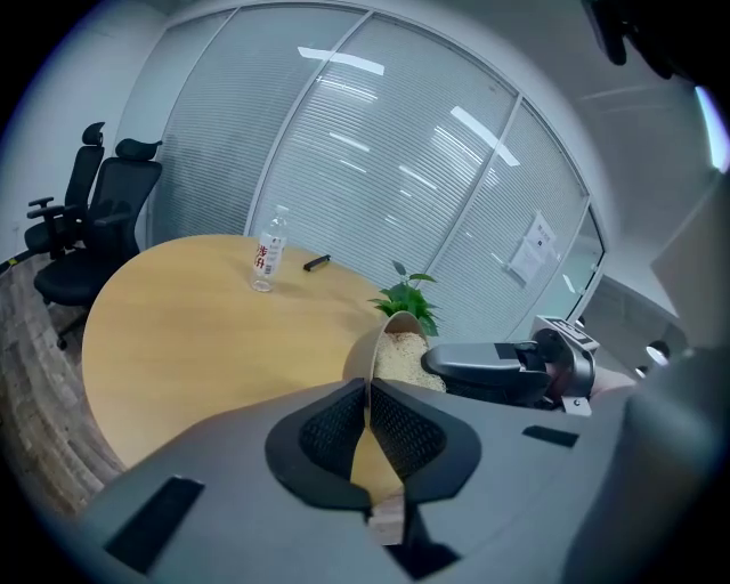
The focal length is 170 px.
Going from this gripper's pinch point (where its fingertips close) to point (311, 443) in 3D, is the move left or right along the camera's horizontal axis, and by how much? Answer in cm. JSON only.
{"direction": "left", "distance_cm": 3.1}

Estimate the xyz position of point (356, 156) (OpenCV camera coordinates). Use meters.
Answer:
(-0.042, -0.718, 0.764)

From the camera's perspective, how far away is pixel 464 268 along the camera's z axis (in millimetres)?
985

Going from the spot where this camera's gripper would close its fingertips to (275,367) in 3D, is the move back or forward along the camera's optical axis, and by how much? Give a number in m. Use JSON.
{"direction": "forward", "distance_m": 0.161}

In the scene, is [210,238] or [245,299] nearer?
[245,299]

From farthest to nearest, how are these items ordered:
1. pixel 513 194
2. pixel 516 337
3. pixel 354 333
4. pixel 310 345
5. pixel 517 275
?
1. pixel 516 337
2. pixel 517 275
3. pixel 513 194
4. pixel 354 333
5. pixel 310 345

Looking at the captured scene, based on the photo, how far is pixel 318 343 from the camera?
1.222ft

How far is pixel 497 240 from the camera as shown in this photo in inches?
35.85

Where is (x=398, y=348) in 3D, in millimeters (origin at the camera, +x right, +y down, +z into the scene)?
(30, 48, 145)

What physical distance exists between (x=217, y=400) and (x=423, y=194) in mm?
1101

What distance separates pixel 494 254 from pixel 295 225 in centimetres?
123.1

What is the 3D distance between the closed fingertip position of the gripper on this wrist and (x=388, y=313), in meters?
0.311

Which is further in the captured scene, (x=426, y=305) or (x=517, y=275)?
(x=517, y=275)

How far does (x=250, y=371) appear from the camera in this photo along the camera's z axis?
24.1 centimetres

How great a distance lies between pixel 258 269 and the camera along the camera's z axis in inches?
15.49

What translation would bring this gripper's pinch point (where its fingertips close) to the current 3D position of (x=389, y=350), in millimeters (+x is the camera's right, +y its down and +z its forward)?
(13, -5, 31)

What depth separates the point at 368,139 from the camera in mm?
726

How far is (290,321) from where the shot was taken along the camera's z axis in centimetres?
39.1

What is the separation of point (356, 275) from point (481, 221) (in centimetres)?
82.2

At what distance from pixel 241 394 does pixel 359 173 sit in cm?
99.7

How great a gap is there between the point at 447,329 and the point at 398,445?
4.012 ft

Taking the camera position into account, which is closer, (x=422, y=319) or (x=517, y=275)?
(x=422, y=319)

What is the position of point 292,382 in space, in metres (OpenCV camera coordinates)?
(-0.123, 0.153, 0.264)

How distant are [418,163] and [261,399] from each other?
111.9 centimetres

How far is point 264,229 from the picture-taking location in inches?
14.33

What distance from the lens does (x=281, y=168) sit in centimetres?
76.7

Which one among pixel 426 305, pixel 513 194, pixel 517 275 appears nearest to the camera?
pixel 426 305
